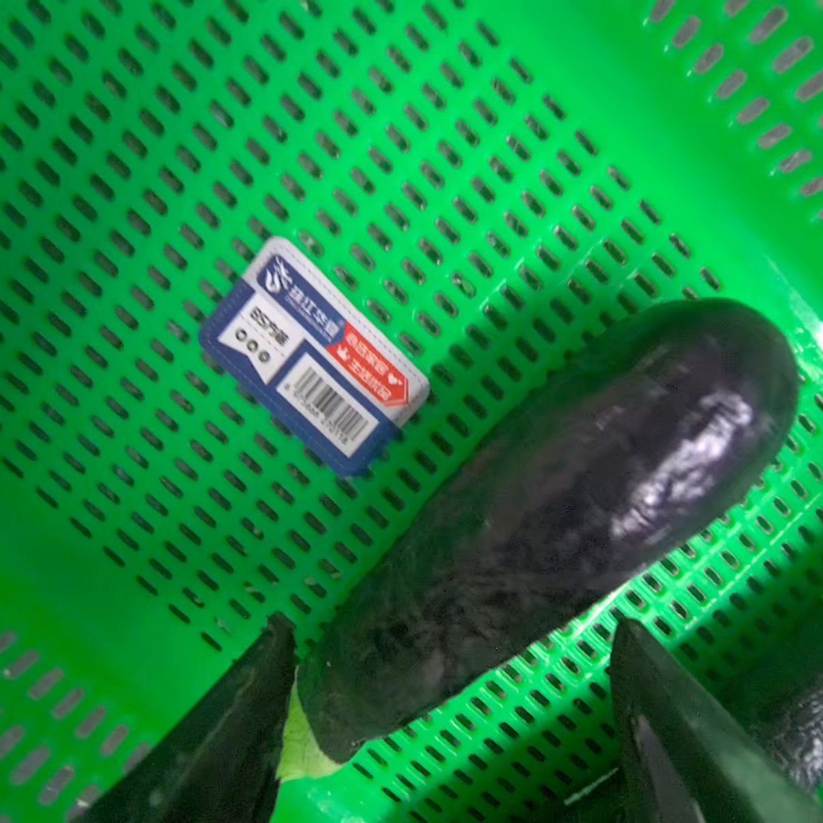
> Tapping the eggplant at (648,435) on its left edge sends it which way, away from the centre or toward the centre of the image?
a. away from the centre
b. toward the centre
a
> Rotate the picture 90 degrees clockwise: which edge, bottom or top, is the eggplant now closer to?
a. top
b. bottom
b
